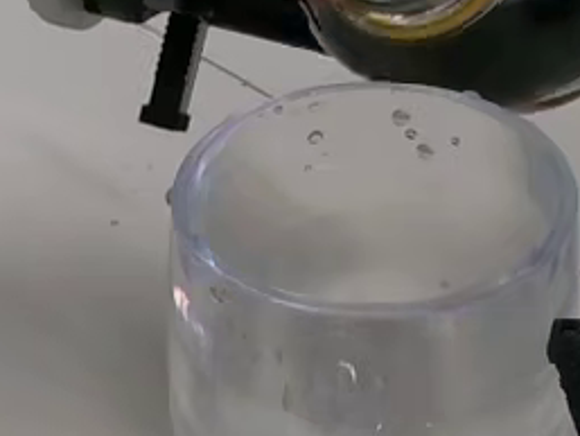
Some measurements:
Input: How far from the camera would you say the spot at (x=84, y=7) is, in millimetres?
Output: 217 mm.
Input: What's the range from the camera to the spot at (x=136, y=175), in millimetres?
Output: 433 mm.
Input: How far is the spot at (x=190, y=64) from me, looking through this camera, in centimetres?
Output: 22 cm.
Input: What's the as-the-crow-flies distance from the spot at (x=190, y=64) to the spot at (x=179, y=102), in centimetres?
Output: 1 cm.
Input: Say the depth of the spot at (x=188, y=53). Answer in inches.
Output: 8 in.
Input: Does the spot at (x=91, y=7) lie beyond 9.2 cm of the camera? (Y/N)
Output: Y.
